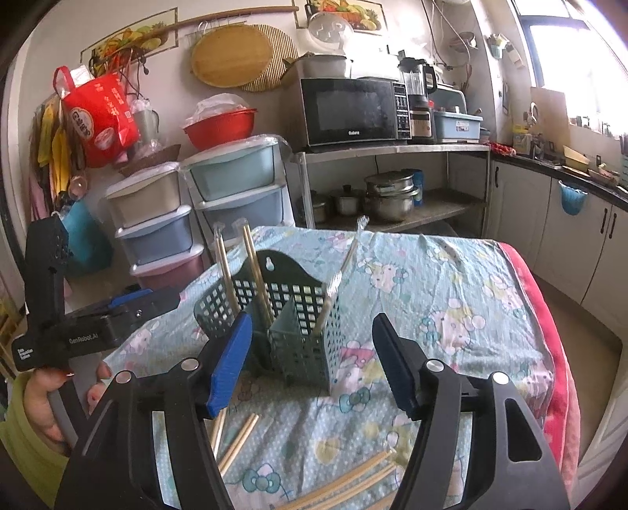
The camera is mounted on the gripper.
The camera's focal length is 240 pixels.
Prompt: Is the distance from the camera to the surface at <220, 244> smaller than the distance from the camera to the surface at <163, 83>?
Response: Yes.

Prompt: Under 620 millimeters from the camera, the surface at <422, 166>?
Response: No.

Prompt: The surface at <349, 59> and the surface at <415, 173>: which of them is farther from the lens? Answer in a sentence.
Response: The surface at <415, 173> is further.

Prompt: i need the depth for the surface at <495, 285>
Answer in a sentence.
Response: It's about 377 millimeters away.

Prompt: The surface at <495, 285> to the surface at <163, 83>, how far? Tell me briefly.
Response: Straight line: 1393 millimeters.

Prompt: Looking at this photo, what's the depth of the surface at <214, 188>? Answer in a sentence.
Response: That's 761 millimeters.

